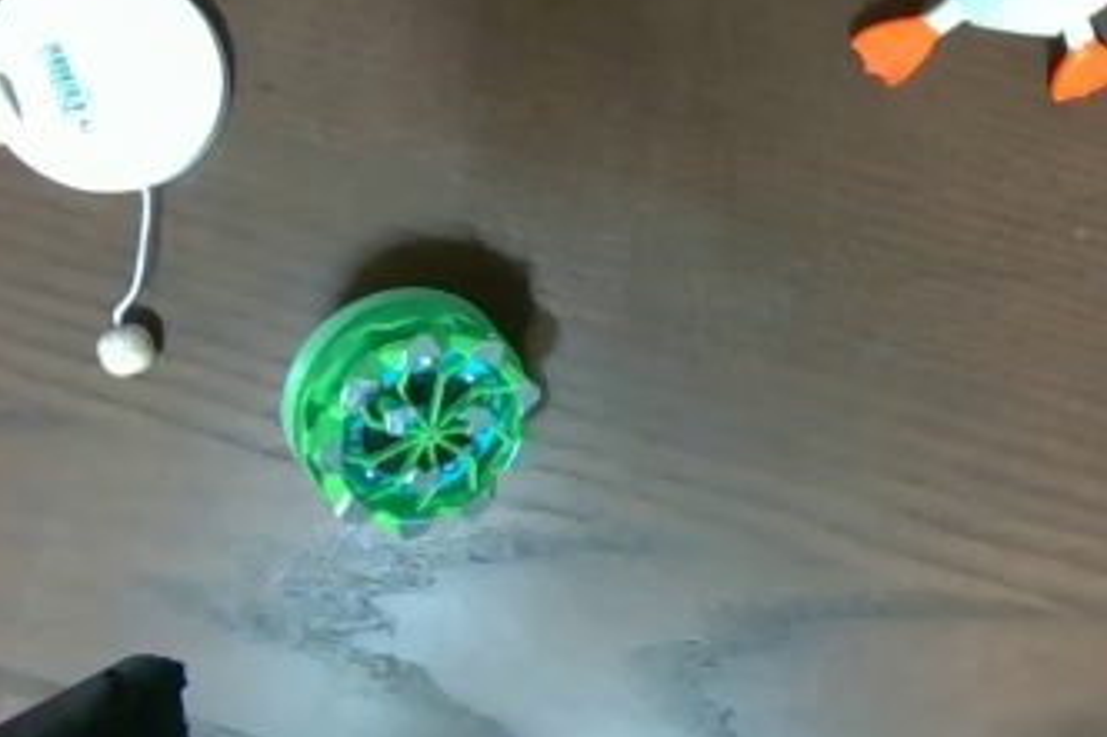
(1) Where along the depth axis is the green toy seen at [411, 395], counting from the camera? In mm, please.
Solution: 228 millimeters
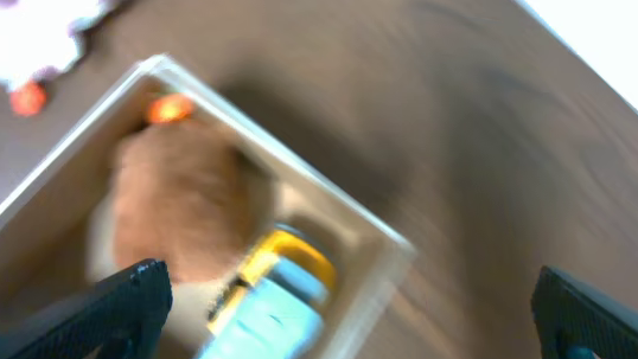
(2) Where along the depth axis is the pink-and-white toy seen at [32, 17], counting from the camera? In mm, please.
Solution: 268 millimeters
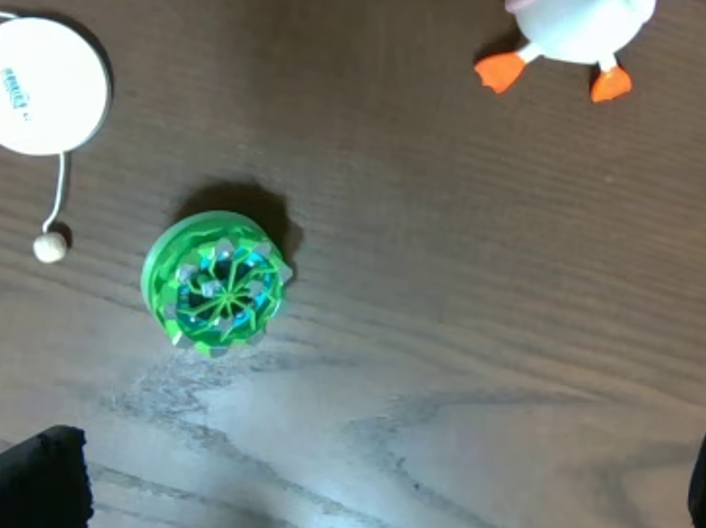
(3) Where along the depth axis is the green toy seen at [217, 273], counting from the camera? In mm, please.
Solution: 228 millimeters
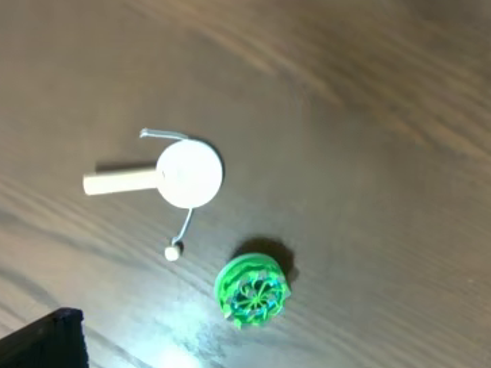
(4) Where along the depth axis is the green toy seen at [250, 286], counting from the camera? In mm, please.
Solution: 307 millimeters
